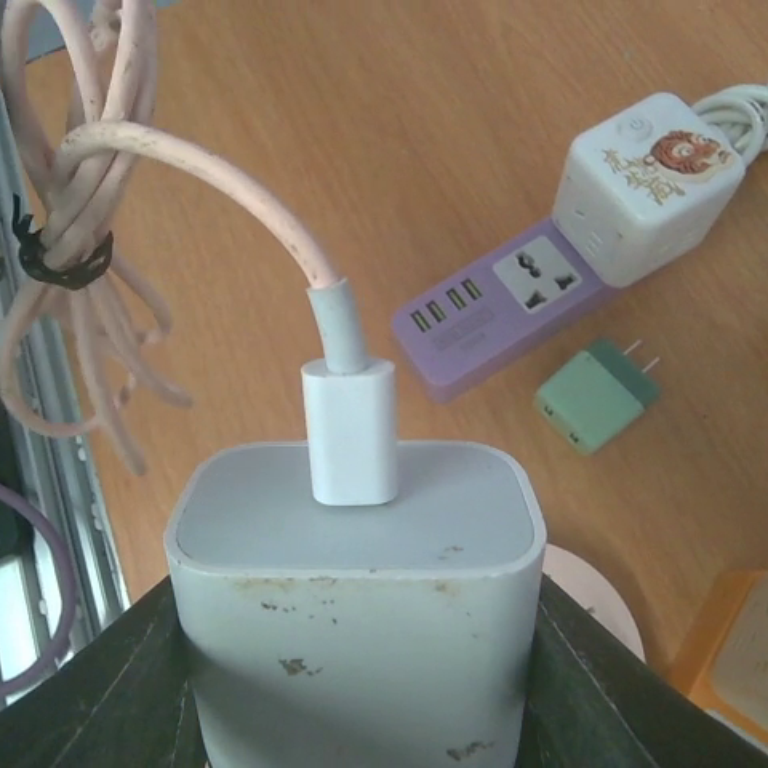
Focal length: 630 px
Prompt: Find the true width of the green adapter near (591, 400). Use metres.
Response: 0.049 metres

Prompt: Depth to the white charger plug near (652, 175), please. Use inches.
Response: 10.4 inches

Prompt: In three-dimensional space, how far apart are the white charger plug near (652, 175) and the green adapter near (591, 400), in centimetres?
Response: 10.4 centimetres

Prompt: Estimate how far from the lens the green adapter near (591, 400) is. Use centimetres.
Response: 30.1 centimetres

